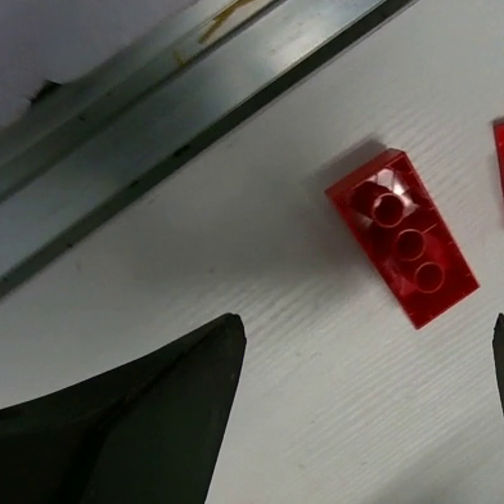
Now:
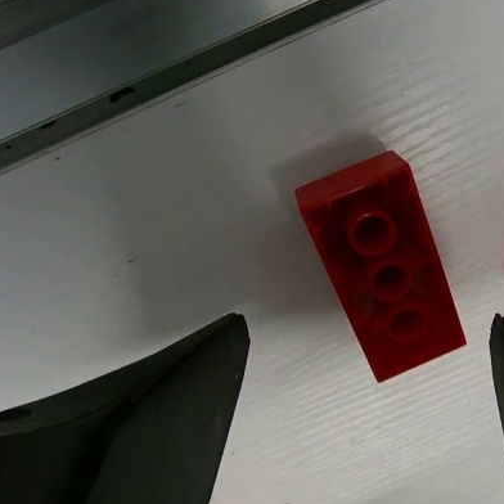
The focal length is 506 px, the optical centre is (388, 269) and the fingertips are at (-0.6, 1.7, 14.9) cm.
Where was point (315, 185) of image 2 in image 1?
[339, 184]
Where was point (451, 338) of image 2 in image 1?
[467, 284]
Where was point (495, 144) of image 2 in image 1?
[469, 129]
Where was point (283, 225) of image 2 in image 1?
[320, 221]
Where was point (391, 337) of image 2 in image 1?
[419, 290]
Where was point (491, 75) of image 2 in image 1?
[454, 77]
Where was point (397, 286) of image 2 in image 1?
[416, 248]
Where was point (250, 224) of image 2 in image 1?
[295, 224]
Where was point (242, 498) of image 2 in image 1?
[326, 461]
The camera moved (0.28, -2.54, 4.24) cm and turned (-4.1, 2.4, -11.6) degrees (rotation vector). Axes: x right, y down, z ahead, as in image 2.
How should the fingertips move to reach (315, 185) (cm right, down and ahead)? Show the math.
Match in image 1: (339, 184)
Lens distortion: small
Corrected for the turn = (339, 184) rotated by (4.1, -2.4, 11.6) degrees = (339, 136)
Parallax in y = 136 - 185 = -49 px
Pixels from centre = 136 - 269 = -133 px
Depth = (focal length · move down - pixels from centre · move ahead) / parallax = (506 · (-2.54) - (-133) · 4.24) / (-49) = (-1285.24 - (-563.92)) / (-49) = -721.32 / (-49) = 14.7 cm
Right of the camera = (x - centre x) · depth / focal length = (315 - 388) · 14.7 / 506 = -2.1 cm
Down from the camera = (y - centre y) · depth / focal length = (185 - 269) · 14.7 / 506 = -2.4 cm
Offset = (right, down, depth) - fingertips = (-2.1, -2.4, 14.7) - (-0.6, 1.7, 14.9) = (-1.5, -4.1, -0.2) cm
If I closed now, would that point be between the fingertips? no
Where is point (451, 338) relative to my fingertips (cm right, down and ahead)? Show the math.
Match in image 1: (467, 284)
Lens distortion: small
Corrected for the turn = (467, 284) rotated by (4.1, -2.4, 11.6) degrees = (445, 261)
Parallax in y = 261 - 338 = -77 px
Pixels from centre = 261 - 269 = -8 px
Depth = (focal length · move down - pixels from centre · move ahead) / parallax = (506 · (-2.54) - (-8) · 4.24) / (-77) = (-1285.24 - (-33.92)) / (-77) = -1251.32 / (-77) = 16.3 cm
Right of the camera = (x - centre x) · depth / focal length = (451 - 388) · 16.3 / 506 = 2.0 cm
Down from the camera = (y - centre y) · depth / focal length = (338 - 269) · 16.3 / 506 = 2.2 cm
Offset = (right, down, depth) - fingertips = (2.0, 2.2, 16.3) - (-0.6, 1.7, 14.9) = (2.6, 0.5, 1.4) cm
If I closed now, would that point be between the fingertips? maybe
